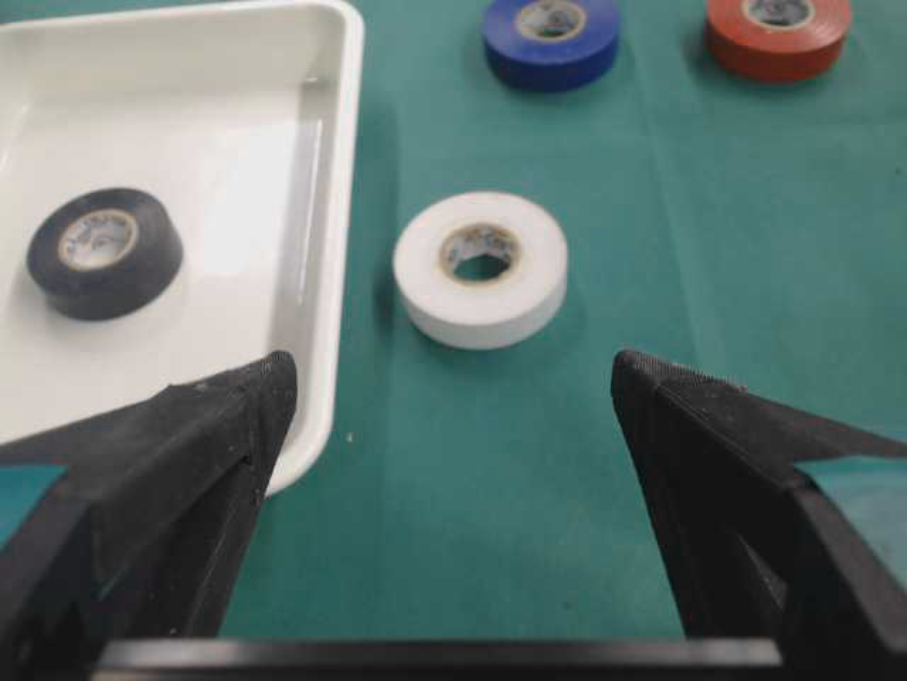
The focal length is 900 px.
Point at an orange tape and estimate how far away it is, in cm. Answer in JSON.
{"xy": [773, 41], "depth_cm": 46.0}
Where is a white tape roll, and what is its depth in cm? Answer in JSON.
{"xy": [486, 312], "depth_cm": 37.7}
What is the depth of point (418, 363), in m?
0.39
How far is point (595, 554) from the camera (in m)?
0.33
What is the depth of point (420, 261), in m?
0.40
